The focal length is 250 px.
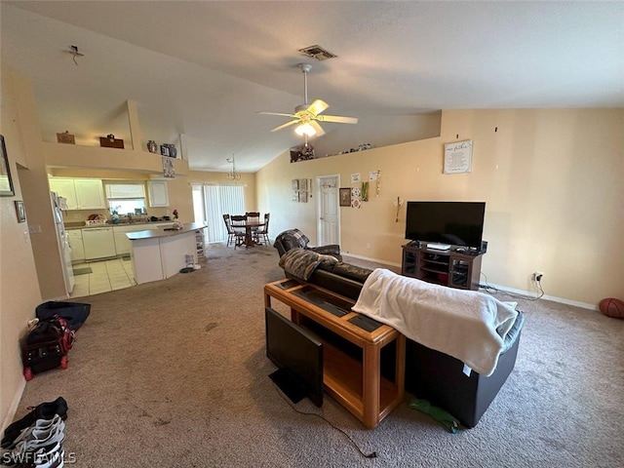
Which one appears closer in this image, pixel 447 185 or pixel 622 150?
pixel 622 150

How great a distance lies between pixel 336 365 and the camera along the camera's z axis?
2.01 meters

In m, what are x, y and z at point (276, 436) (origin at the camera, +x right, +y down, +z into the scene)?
(-0.22, 1.23, 1.54)

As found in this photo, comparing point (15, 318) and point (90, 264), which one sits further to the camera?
point (90, 264)

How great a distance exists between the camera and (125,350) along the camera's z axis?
8.07 feet

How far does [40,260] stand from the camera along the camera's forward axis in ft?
11.5

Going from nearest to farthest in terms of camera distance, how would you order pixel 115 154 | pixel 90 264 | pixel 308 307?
1. pixel 308 307
2. pixel 115 154
3. pixel 90 264

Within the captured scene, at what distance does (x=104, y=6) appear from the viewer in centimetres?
197

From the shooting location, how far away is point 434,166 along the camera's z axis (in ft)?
13.9

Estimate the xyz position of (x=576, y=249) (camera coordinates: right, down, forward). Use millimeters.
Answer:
(3279, 187, 3135)

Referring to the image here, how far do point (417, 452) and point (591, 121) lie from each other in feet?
12.9

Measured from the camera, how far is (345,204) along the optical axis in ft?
19.1

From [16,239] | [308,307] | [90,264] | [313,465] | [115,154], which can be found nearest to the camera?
[313,465]

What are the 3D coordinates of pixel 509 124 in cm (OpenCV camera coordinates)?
(268, -149, 344)

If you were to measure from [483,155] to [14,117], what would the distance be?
606cm

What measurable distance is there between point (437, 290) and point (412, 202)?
2.84 m

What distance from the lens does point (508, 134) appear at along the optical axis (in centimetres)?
346

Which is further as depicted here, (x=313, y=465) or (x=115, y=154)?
(x=115, y=154)

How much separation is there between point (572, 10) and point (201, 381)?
3.46m

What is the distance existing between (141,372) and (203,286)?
2098mm

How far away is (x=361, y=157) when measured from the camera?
17.5 feet

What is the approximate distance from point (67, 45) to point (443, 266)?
5232 mm

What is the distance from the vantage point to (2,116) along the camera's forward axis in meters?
2.55
